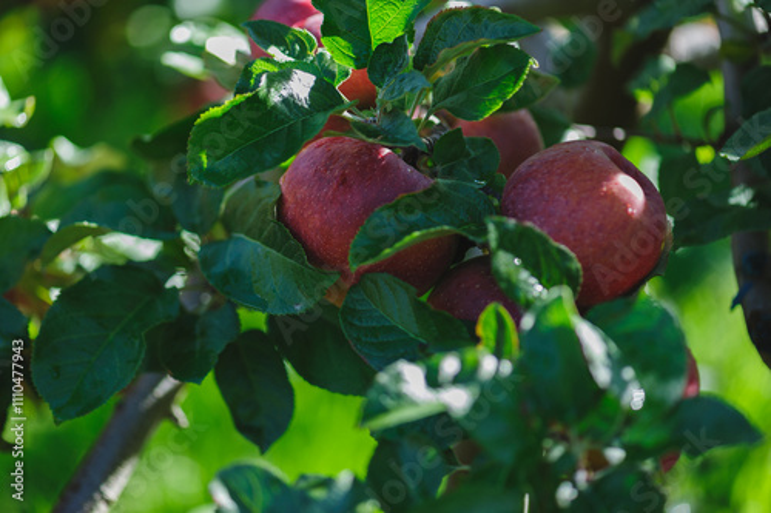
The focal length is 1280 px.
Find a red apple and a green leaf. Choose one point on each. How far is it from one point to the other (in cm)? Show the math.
Red apple: pixel (349, 204), depth ≈ 52.3 cm
Green leaf: pixel (261, 127), depth ≈ 49.6 cm
Gap in the image plane ≈ 4.4 cm
Depth gap = 52.3 - 49.6 = 2.7 cm
Straight-line distance = sqrt(gap in the image plane^2 + depth gap^2) = sqrt(4.4^2 + 2.7^2) = 5.2 cm
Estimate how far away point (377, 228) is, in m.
0.488
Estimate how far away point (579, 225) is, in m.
0.509
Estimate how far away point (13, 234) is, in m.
0.646
